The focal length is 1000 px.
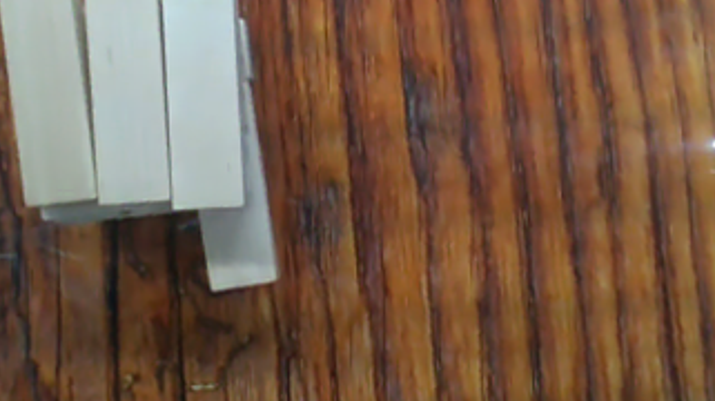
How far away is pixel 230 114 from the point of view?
0.34m

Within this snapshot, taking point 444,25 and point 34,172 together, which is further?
point 444,25

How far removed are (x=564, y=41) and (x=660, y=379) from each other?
14.8cm

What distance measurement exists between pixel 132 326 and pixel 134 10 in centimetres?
15.3

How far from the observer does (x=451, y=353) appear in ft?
1.42

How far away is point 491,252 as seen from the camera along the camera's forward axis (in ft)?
1.41

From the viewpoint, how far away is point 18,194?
429 mm

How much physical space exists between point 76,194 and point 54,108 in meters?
0.03

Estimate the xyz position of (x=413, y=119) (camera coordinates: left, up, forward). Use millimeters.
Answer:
(-24, 35, 429)

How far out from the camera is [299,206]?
1.411ft

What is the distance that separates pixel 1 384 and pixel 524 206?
0.24 m

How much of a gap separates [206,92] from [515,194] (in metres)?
0.15

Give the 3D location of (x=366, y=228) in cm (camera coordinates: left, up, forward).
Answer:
(-0.4, -1.2, 43.0)

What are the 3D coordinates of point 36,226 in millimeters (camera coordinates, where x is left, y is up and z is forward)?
(138, -11, 430)

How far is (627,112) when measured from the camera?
1.403 feet

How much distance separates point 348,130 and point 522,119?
7.4cm

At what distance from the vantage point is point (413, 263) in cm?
43.1

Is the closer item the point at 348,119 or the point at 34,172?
the point at 34,172

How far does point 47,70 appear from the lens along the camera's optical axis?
0.34m

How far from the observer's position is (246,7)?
426 millimetres
